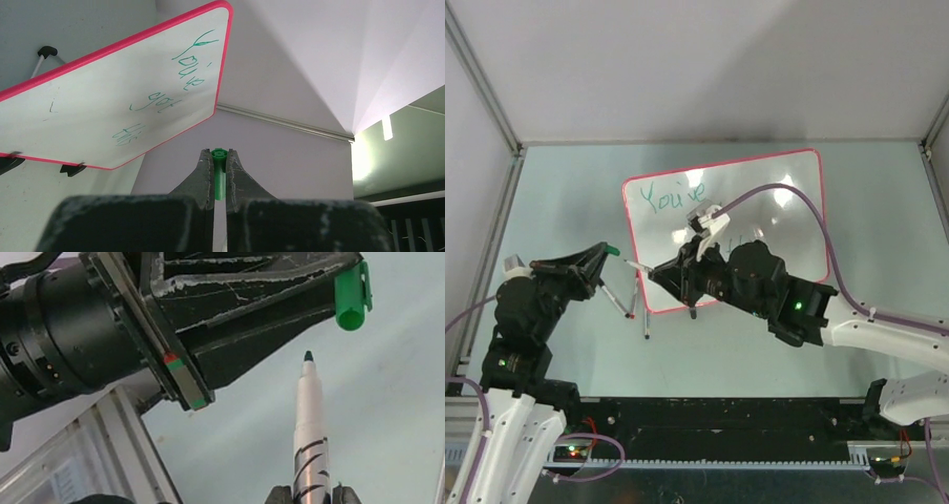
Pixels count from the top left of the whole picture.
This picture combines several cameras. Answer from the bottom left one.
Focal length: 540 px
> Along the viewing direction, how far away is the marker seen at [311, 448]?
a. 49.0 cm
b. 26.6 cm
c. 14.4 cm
c
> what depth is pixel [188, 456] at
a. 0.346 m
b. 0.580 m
b
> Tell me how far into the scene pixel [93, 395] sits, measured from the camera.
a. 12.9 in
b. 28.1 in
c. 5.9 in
b
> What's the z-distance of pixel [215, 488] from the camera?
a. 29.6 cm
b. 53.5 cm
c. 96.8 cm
b
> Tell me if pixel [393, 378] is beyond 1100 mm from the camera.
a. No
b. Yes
a
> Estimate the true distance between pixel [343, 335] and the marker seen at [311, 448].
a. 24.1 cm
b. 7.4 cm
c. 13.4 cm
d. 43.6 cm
d
